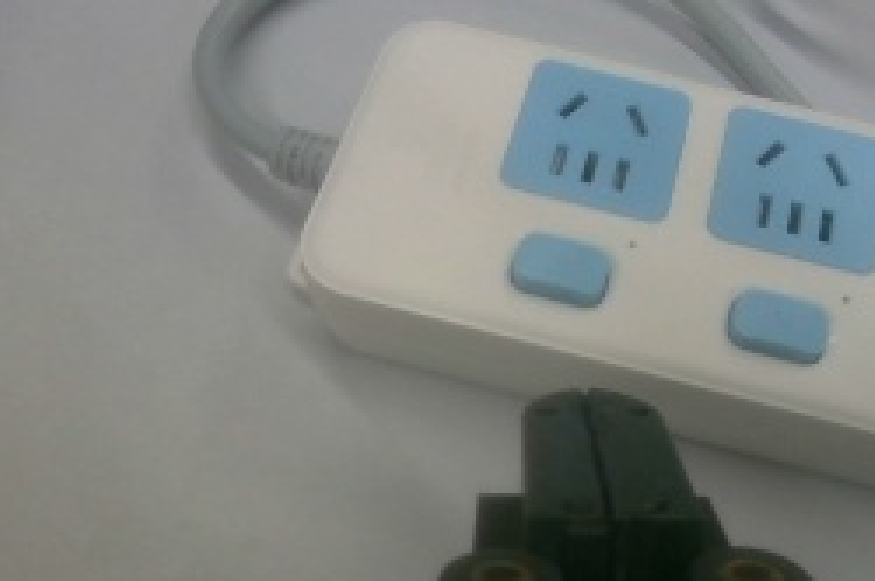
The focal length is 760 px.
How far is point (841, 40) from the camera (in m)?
0.210
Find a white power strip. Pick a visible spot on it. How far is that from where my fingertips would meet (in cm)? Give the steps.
Where the fingertips would meet: at (576, 446), depth ≈ 11.2 cm
White power strip: at (757, 246), depth ≈ 14.9 cm
Ahead = object depth − fingertip depth = 14.9 − 11.2 = 3.7 cm
Right of the fingertips ≈ 3.9 cm
Down from the fingertips ≈ -3.7 cm
Straight-line distance = √(ahead² + right² + down²) = √(3.7² + 3.9² + (-3.7)²) = 6.5 cm
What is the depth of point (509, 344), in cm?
14.4
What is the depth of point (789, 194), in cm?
15.4
